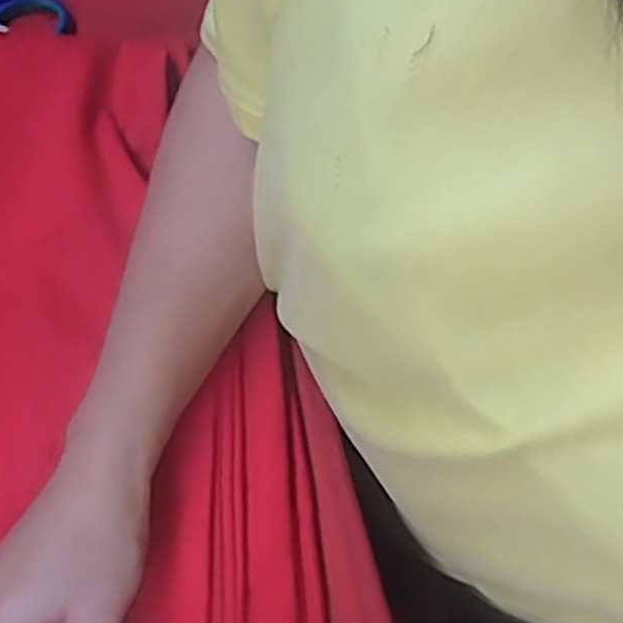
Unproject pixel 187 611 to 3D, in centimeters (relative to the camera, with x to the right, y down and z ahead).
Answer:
(-5.7, 13.7, 36.7)

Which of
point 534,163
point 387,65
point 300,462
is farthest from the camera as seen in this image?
point 300,462

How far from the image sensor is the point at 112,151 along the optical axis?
440mm

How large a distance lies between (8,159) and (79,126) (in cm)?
4.2

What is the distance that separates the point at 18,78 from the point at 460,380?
31.2 centimetres

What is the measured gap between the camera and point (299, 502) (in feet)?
1.319

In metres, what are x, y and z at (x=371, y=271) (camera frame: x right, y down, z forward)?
(0.018, -0.012, 0.251)

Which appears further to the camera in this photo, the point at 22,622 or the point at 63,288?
the point at 63,288

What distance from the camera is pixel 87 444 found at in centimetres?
36.0

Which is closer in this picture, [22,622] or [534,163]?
[534,163]

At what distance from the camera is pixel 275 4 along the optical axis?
300 millimetres

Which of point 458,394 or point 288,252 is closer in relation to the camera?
point 458,394

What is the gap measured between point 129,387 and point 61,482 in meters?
0.052

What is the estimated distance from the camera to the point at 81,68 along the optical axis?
44.4cm

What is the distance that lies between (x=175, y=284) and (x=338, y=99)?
15.1 cm

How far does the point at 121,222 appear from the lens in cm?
43.2

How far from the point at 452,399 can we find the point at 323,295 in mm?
62

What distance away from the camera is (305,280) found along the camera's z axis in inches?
11.75

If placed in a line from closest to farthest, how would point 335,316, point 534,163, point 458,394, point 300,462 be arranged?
point 534,163
point 458,394
point 335,316
point 300,462

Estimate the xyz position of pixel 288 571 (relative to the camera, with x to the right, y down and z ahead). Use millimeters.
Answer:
(-11, 125, 389)

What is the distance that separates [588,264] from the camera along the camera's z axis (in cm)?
20.1

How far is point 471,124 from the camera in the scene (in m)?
0.208

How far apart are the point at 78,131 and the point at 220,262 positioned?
0.131 metres
